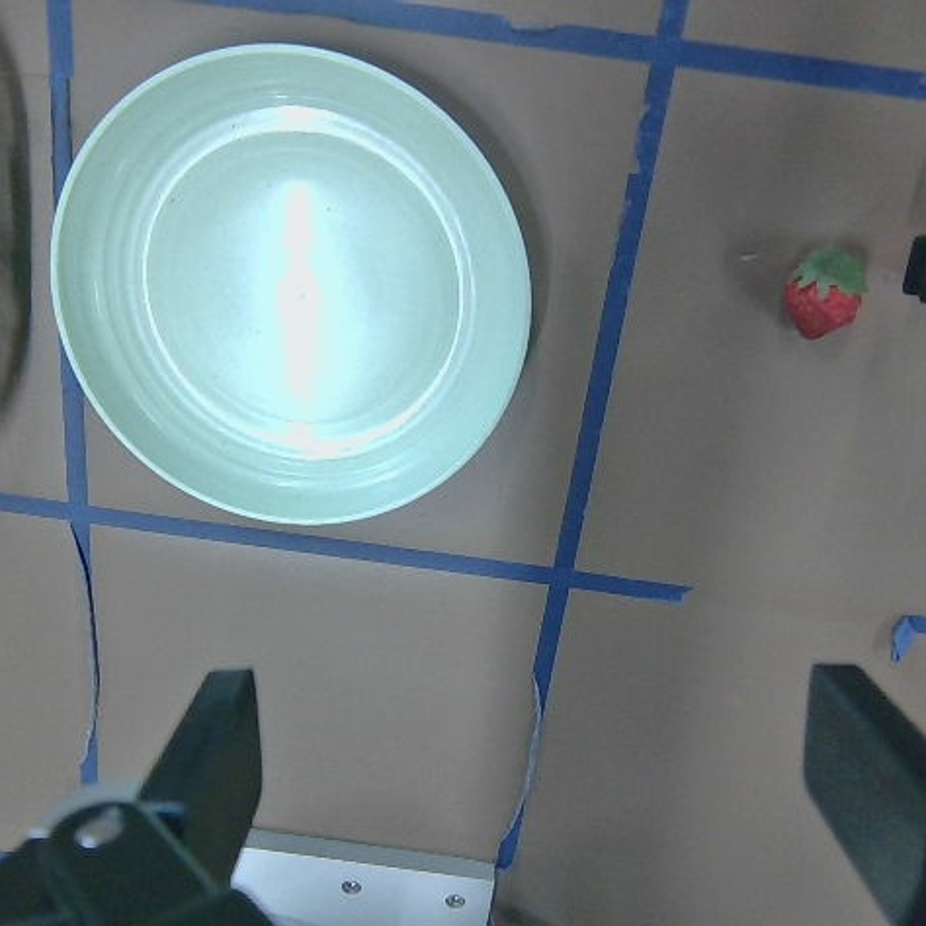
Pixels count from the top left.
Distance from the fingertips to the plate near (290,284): 27cm.
